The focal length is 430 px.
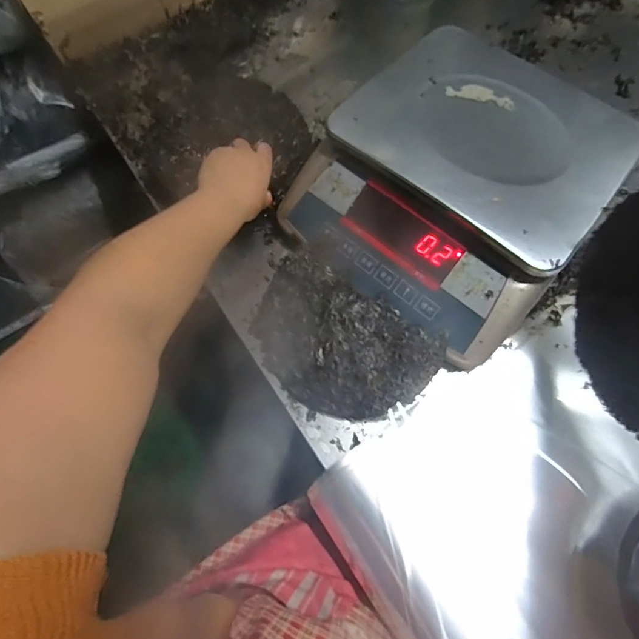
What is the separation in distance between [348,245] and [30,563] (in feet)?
1.283

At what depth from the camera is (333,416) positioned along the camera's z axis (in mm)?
446

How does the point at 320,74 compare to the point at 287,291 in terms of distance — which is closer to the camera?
the point at 287,291

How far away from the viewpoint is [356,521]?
420 millimetres

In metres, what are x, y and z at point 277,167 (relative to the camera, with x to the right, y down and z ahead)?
(-0.051, -0.191, 0.530)

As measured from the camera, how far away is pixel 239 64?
2.146 feet

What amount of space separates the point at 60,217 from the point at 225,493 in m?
0.711

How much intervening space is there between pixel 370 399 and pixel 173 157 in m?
0.394

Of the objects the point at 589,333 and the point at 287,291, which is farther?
the point at 287,291

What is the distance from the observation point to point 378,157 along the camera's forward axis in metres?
0.459

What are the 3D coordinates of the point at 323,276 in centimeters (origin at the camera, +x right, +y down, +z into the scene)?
(0.5, -4.9, 47.9)

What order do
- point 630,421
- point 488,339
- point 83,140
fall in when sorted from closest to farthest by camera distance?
1. point 630,421
2. point 488,339
3. point 83,140

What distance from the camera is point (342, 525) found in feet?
1.426

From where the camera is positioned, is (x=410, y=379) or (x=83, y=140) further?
(x=83, y=140)

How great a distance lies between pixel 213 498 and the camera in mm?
1026

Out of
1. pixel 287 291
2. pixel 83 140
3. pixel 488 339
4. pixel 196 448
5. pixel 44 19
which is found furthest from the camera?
pixel 196 448

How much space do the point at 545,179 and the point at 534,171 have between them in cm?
1.4

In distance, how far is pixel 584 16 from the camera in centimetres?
66.6

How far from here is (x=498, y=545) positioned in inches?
18.72

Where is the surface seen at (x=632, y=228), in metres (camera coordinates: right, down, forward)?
(0.251, -0.073, 0.334)

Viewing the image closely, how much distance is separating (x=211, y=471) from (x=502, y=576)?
0.741 meters

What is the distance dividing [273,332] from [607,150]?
395 millimetres

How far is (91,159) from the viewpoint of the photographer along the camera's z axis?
0.827m
